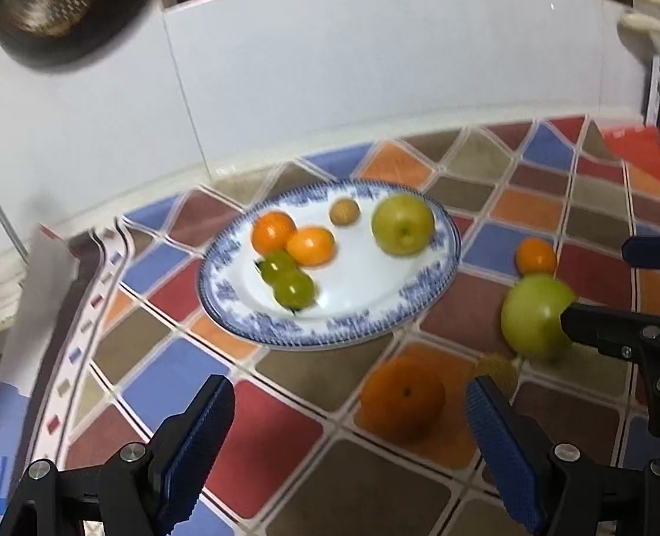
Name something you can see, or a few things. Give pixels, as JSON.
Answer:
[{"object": "small yellowish fruit", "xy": [495, 368]}]

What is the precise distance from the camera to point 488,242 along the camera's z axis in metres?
0.285

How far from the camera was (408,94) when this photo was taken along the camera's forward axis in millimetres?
383

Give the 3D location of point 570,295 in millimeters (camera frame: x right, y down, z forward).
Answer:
(134, 14, 169)

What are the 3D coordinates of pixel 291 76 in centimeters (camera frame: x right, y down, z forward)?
(-4.3, -20.6, 34.8)

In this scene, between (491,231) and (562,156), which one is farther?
(562,156)

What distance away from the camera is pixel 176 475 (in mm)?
67

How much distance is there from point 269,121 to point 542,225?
0.301 metres

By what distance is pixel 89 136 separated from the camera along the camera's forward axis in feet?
1.078

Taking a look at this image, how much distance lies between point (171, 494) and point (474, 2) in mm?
489

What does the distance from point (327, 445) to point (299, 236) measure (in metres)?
0.161

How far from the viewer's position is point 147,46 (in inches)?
11.42

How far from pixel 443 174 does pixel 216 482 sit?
1.216ft

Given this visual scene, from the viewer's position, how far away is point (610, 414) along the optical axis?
0.146 meters

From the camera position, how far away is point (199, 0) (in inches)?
10.88

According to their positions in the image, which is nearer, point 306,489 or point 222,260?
point 306,489

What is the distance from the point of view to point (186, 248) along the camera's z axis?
14.32 inches

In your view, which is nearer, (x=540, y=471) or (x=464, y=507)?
(x=540, y=471)
